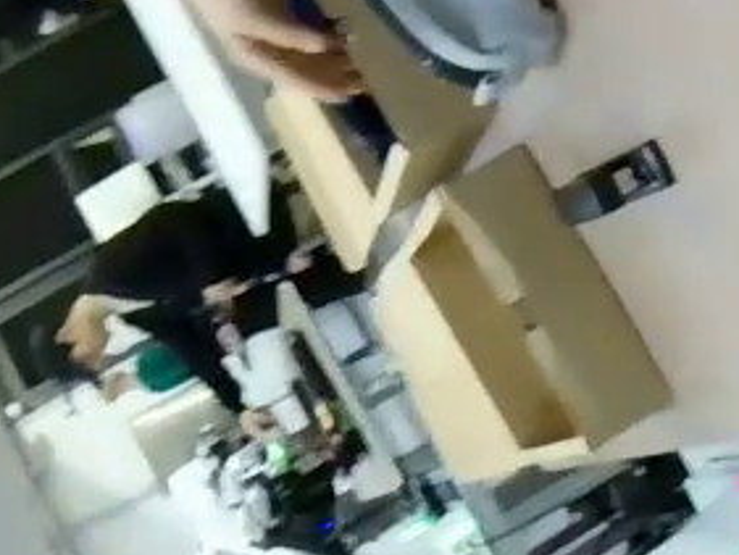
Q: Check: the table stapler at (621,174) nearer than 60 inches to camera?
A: Yes.
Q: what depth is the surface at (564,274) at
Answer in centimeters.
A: The surface at (564,274) sits about 74.2 centimeters away.
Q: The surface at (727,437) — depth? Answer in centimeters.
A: Depth: 68.1 centimeters.
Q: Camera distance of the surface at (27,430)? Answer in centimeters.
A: That's 579.2 centimeters.
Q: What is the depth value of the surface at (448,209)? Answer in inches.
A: 30.1 inches, roughly.
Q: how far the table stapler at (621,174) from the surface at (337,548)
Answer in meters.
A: Roughly 0.677 meters in a straight line.
